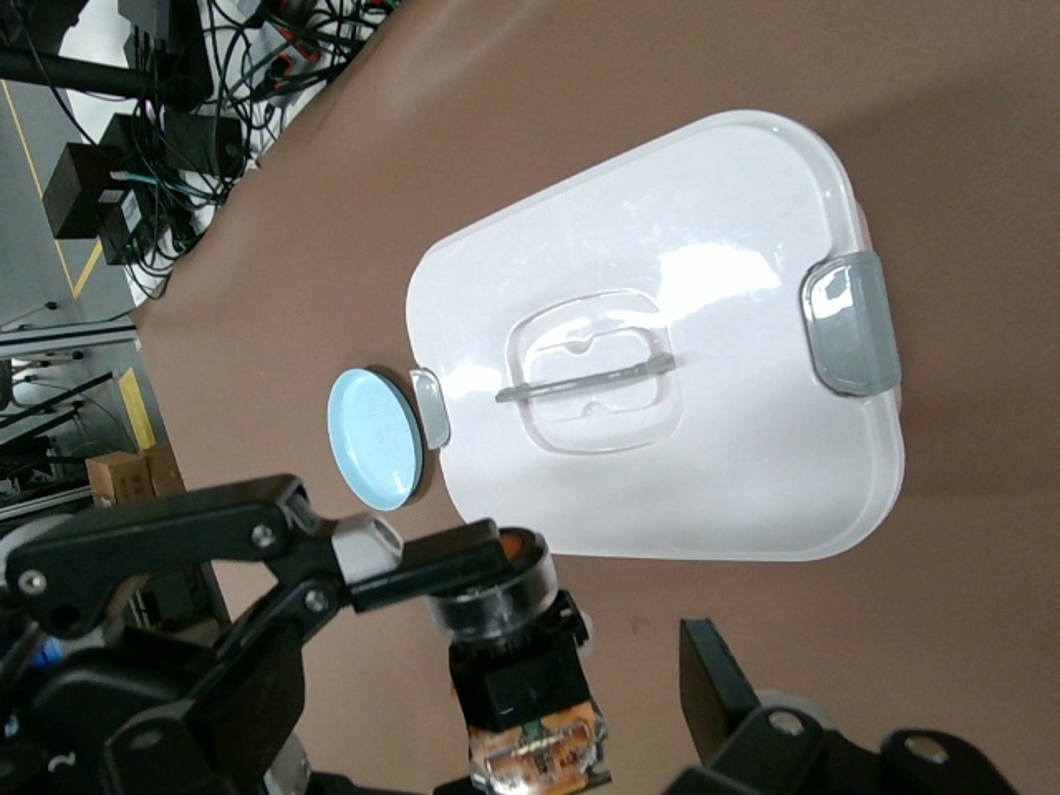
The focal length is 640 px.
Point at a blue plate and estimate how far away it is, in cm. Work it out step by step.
Position in the image: (373, 431)
Edges: (352, 370), (397, 506)
Size in pixels = √((397 − 352)² + (506 − 370)²) = 143 px
Actual size ≈ 18.6 cm
Depth = focal length × actual size ÷ size in pixels = 640 × 18.6 ÷ 143 = 83.2 cm
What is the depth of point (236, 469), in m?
1.162
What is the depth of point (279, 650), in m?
0.136
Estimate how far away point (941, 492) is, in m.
0.427
